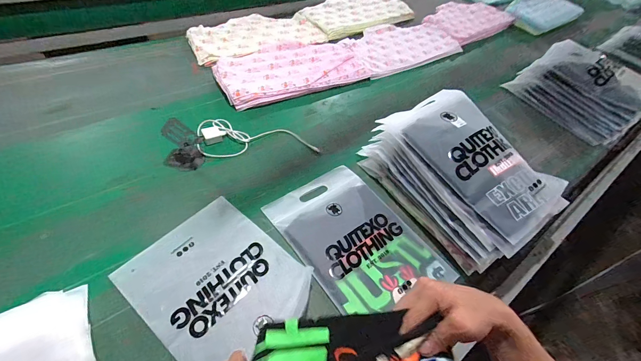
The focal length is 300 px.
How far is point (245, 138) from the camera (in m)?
0.761
